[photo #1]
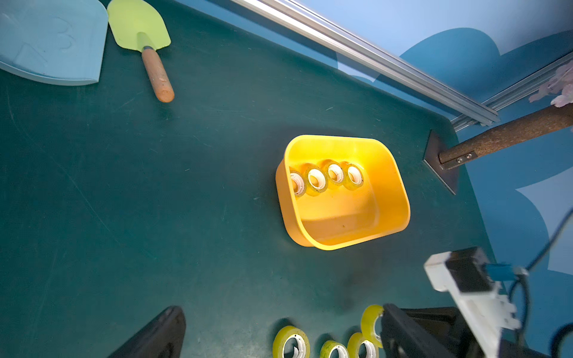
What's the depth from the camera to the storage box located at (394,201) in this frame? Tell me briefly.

Somewhere near 38.0 centimeters.

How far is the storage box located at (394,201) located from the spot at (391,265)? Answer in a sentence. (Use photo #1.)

The distance is about 11.7 centimeters.

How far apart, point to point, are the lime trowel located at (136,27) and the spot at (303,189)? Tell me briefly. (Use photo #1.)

About 33.3 centimeters apart.

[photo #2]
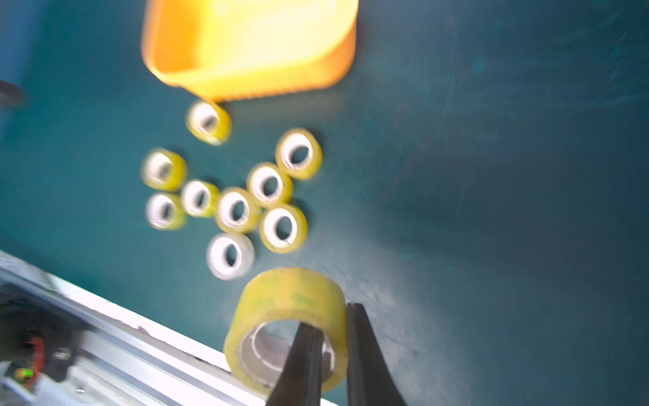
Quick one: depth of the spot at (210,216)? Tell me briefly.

28.8 centimeters or so.

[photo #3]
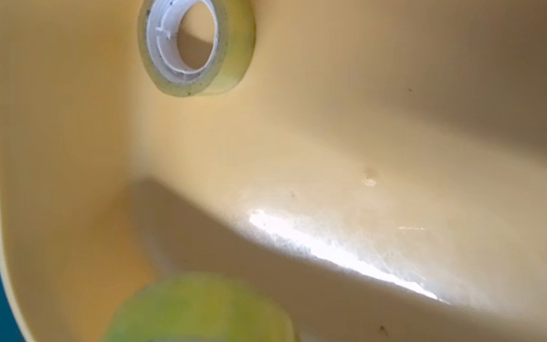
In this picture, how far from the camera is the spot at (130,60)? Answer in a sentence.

That's 17.6 centimeters.

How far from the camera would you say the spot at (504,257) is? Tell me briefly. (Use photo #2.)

Roughly 20.5 centimeters from the viewpoint.

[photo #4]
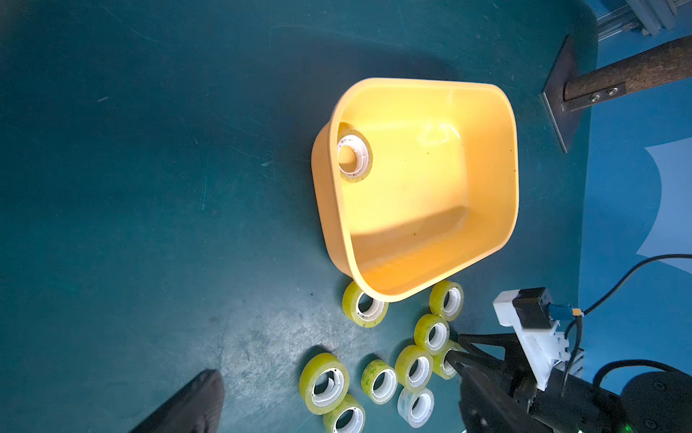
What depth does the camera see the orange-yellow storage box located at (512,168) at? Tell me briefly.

About 27.8 centimeters.

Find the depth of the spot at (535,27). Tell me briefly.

39.6 centimeters, roughly.

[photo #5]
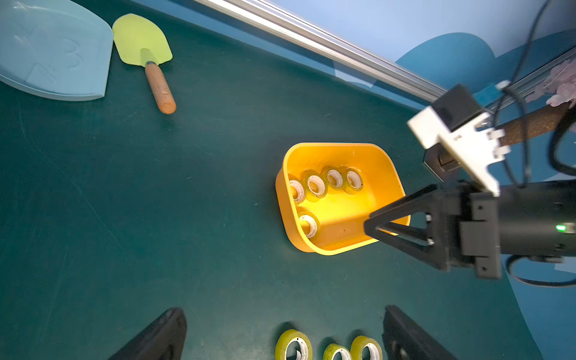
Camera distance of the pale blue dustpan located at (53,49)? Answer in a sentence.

I'd estimate 26.1 centimeters.

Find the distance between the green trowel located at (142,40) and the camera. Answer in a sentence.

I'd say 31.2 centimeters.

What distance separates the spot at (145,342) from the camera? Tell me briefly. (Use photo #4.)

Maybe 17.5 centimeters.

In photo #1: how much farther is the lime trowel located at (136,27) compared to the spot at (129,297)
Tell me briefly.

About 7.6 centimeters.

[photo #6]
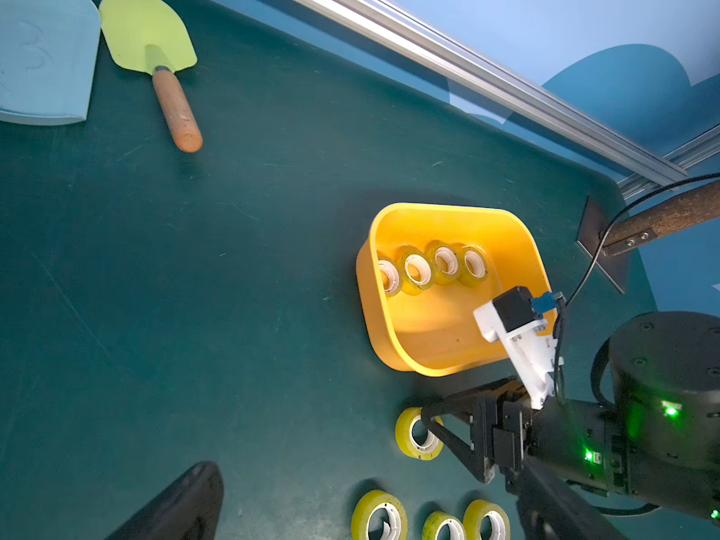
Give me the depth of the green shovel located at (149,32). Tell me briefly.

Roughly 31.2 centimeters.

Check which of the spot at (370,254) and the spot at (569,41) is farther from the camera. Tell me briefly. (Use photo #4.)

Looks like the spot at (569,41).

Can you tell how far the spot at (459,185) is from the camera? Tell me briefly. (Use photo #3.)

Somewhere near 13.8 centimeters.

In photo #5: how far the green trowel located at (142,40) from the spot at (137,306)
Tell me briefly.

Somewhere around 35.5 centimeters.

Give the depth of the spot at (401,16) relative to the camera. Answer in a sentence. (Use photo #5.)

It's roughly 41.1 centimeters from the lens.

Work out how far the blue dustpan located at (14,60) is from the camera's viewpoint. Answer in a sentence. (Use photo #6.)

I'd say 25.9 centimeters.

